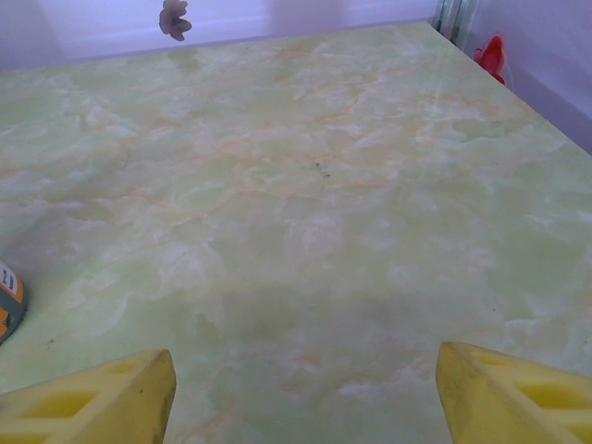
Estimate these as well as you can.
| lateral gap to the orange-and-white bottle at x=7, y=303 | left 13.6 cm |
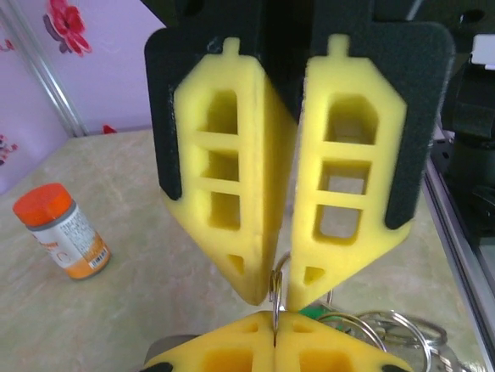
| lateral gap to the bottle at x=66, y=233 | left 22.6 cm |
